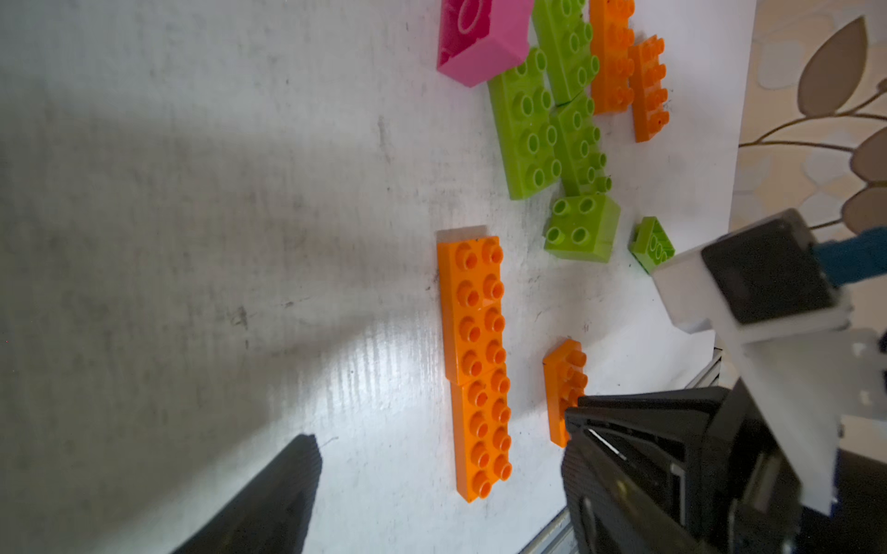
side offset from the fingertips to the pink brick near (479, 42): 0.013 m right
depth of the pink brick near (479, 42): 0.110 m
Own-frame vertical end effector shift toward the pink brick near (479, 42): up
